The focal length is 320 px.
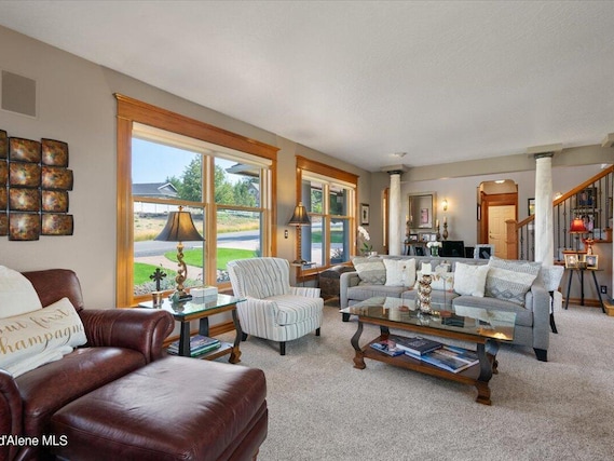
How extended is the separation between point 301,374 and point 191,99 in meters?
2.99

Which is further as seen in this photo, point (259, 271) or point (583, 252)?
point (583, 252)

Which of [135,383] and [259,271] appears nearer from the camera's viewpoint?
[135,383]

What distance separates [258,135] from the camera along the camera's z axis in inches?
173

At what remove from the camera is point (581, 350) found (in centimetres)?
329

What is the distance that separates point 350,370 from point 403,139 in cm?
360

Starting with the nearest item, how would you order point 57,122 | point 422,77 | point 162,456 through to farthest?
point 162,456, point 57,122, point 422,77

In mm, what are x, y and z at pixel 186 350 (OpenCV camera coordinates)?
(-959, 949, 2523)

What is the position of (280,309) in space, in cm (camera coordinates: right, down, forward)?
(-27, 78, 318)

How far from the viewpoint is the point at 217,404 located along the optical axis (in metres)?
1.31

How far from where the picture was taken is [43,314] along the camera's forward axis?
181cm

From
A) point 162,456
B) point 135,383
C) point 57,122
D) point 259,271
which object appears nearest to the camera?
point 162,456

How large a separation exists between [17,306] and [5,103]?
4.91 feet

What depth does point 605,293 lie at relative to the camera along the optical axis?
5300 mm

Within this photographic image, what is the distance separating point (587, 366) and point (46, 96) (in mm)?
5057

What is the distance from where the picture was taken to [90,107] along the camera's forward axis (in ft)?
8.83

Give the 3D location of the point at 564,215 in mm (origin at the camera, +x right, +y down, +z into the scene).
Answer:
(4841, -286, 6088)

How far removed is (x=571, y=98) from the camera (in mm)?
3440

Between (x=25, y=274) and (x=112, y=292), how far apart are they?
0.83 m

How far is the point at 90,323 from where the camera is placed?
2047 millimetres

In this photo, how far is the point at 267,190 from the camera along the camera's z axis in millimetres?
4624

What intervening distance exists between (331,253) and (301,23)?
15.3 feet

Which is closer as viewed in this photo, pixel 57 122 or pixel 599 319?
pixel 57 122
